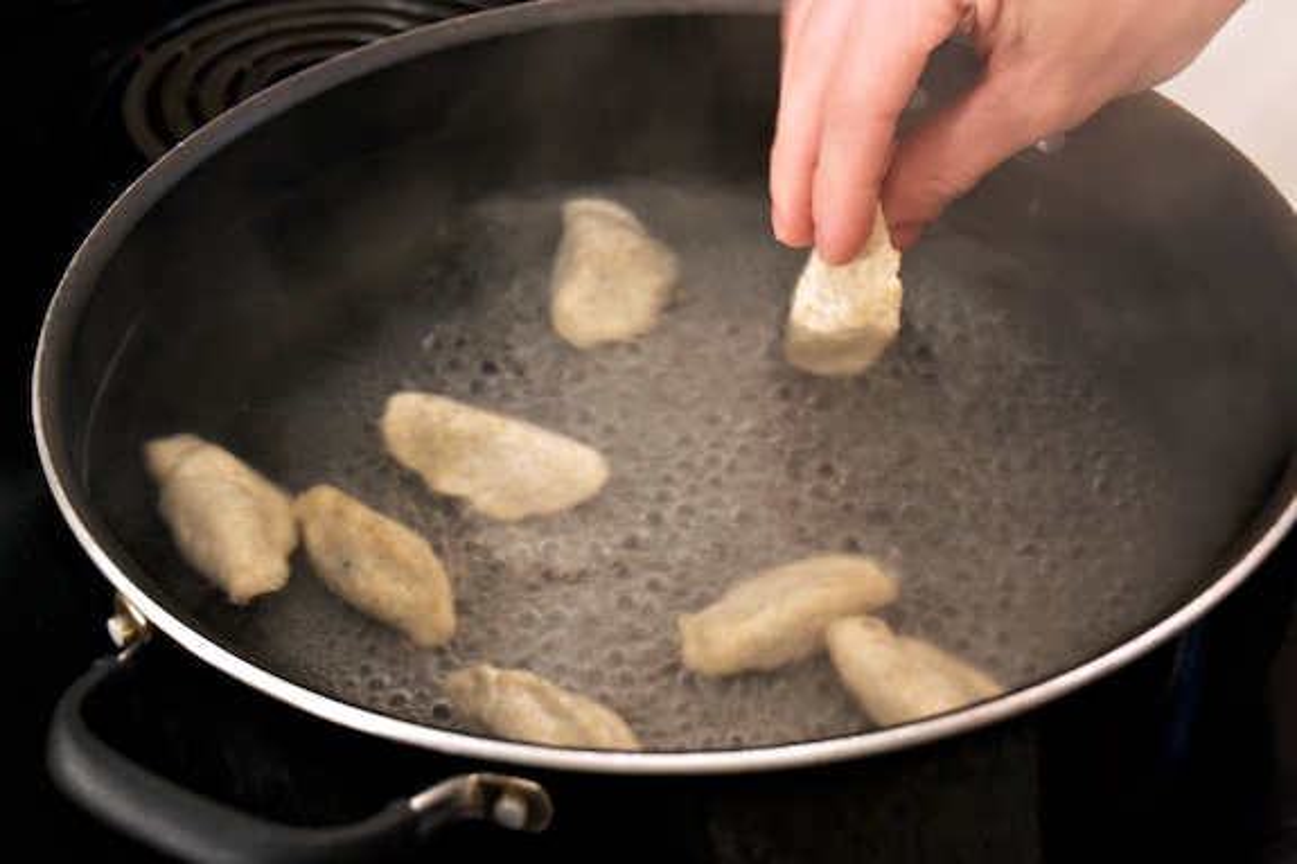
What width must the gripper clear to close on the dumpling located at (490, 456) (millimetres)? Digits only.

25

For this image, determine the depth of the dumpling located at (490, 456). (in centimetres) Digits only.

55.3

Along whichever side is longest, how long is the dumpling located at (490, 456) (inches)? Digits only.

2.3

